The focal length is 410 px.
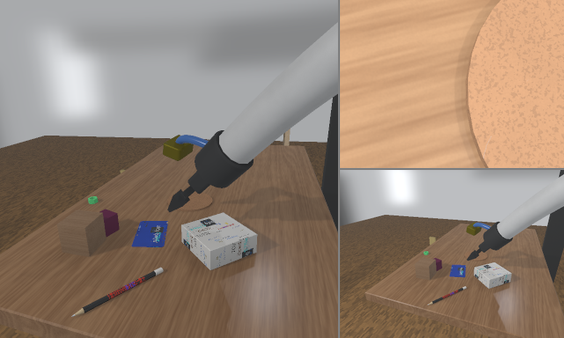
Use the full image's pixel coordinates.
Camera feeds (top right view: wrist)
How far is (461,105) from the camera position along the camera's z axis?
133mm

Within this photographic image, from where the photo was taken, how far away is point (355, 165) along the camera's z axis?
0.406 feet

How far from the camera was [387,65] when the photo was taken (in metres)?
0.132

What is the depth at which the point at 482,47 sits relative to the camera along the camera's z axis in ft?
0.440

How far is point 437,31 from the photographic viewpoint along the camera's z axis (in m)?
0.137

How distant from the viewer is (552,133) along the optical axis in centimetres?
13.2

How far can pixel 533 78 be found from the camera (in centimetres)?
13.5

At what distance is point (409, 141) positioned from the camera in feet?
0.419

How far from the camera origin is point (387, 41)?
133mm
